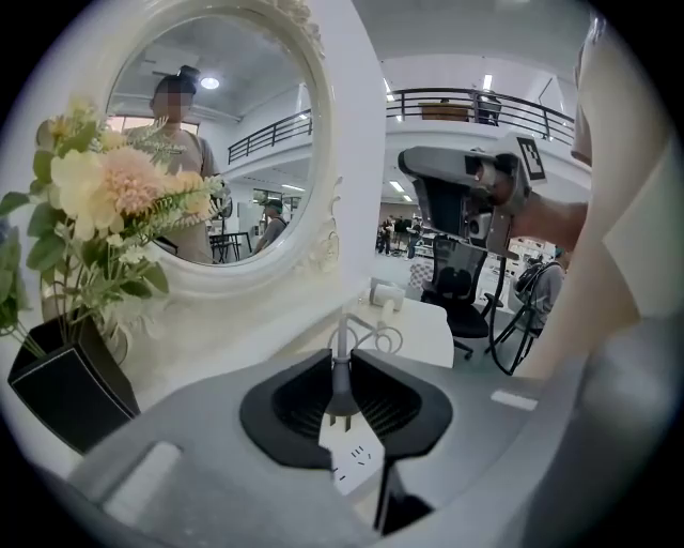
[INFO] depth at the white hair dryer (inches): 21
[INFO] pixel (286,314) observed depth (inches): 13
